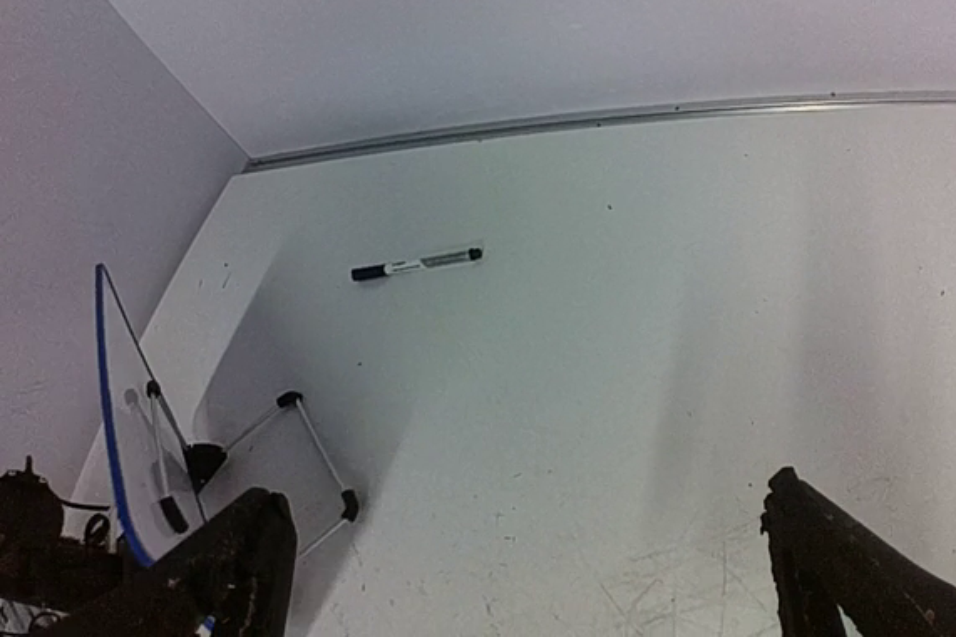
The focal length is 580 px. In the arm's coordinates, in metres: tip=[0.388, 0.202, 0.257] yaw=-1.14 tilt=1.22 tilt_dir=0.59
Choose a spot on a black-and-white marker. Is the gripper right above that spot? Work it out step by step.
Black-and-white marker: at (419, 264)
Going straight down, the gripper lands at: (705, 601)
Gap right in the picture ≈ -0.210 m
Gap up in the picture ≈ 0.305 m
Picture right, in the arm's axes = (cos(yaw), sin(yaw)) = (cos(-1.14), sin(-1.14)) = (0.418, -0.909)
Picture up, in the arm's axes = (-sin(yaw), cos(yaw)) = (0.909, 0.418)
Move = gap right × picture right + gap up × picture up = -0.210 × (0.418, -0.909) + 0.305 × (0.909, 0.418) = (0.189, 0.318) m
New position = tip + move = (0.388, 0.202) + (0.189, 0.318) = (0.577, 0.520) m
Distance to move = √(0.189² + 0.318²) = 0.370 m
Lined up (within 0.02 m)? 0.370 ≥ 0.02, so no
